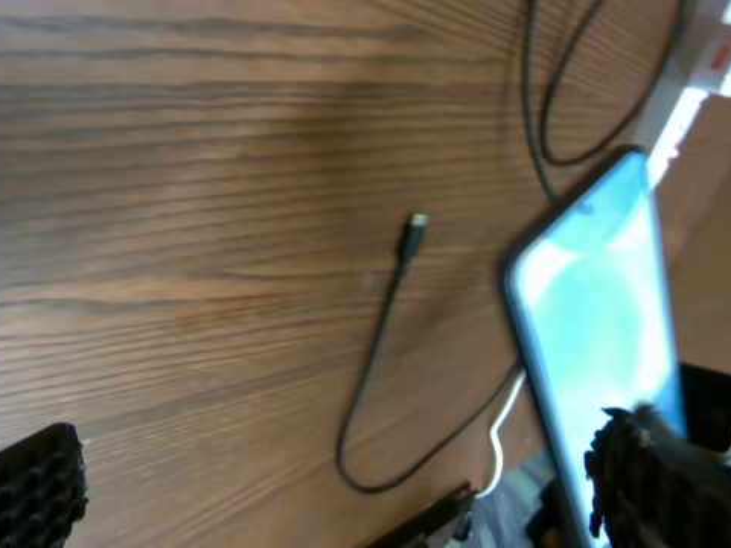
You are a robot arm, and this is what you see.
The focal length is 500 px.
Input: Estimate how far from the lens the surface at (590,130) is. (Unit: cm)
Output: 41 centimeters
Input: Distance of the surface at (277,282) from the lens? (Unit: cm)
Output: 25 centimeters
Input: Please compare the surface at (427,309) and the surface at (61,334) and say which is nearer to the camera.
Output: The surface at (61,334)
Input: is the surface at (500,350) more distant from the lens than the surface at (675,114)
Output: Yes
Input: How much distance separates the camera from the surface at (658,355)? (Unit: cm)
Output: 20 centimeters
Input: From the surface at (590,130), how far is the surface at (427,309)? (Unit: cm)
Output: 20 centimeters
